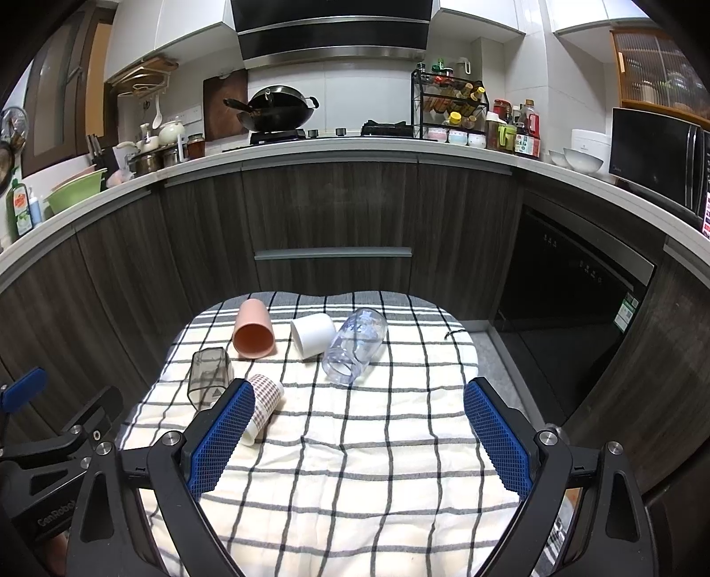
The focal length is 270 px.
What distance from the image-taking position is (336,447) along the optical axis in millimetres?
321

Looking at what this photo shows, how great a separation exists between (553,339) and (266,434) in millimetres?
826

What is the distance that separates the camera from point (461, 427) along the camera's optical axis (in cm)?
33.7

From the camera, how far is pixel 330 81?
104.0cm

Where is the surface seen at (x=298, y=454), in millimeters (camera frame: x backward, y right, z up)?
(-308, -78, -192)

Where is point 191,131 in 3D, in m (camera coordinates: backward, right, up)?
(-1.089, -0.952, 0.982)

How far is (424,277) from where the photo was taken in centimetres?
104.8

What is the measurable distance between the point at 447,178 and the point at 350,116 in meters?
0.717

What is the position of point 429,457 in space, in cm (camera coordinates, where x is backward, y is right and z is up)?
(-30.2, 9.0, -19.5)

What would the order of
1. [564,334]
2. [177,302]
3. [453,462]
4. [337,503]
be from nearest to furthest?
[337,503]
[453,462]
[564,334]
[177,302]

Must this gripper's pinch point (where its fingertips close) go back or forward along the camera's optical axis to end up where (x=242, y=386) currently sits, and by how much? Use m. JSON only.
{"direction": "back", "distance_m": 0.029}

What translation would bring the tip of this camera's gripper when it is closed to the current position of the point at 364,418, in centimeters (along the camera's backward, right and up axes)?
(-23.1, 0.7, -12.3)

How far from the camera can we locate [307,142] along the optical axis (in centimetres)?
73.5

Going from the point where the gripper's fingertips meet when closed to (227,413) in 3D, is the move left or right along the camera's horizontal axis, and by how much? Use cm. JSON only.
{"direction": "left", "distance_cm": 4.8}

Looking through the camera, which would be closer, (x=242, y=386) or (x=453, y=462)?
(x=242, y=386)

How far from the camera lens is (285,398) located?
38.9cm

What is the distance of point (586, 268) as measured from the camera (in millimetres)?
535

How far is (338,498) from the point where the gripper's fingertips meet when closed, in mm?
231

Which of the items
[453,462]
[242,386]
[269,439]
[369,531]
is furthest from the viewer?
[269,439]

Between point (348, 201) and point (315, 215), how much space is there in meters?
0.123

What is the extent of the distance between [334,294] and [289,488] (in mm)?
858

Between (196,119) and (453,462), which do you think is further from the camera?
(196,119)

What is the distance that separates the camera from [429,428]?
1.117 ft

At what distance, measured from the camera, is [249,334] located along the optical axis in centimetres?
46.7

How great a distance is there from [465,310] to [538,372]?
0.447 meters

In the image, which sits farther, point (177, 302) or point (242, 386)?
point (177, 302)

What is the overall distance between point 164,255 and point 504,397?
1465 millimetres
